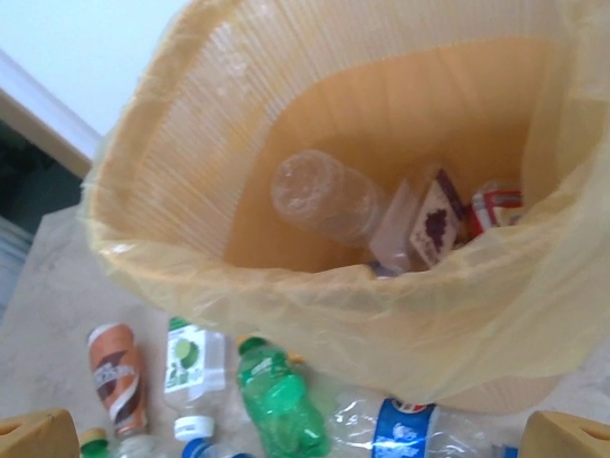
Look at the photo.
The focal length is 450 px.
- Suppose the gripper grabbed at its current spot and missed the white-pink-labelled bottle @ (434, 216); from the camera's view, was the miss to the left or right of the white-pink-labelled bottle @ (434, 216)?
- left
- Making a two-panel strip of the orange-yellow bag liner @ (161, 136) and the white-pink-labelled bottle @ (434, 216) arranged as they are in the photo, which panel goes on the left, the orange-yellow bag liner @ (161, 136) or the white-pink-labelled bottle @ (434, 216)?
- the orange-yellow bag liner
